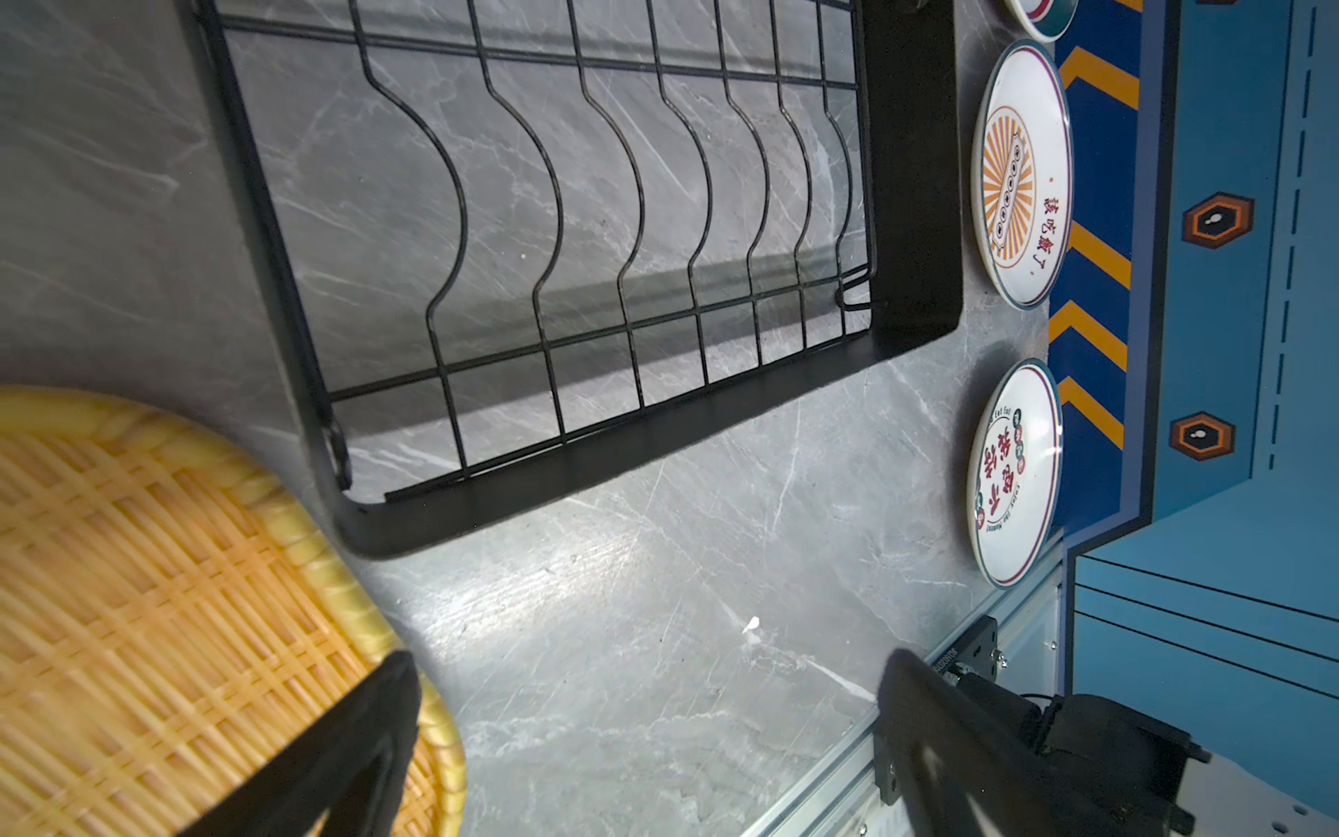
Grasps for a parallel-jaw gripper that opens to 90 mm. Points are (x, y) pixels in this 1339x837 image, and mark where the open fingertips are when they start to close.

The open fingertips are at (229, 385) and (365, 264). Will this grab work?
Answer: Yes

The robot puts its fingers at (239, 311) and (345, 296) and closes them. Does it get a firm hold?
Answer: Yes

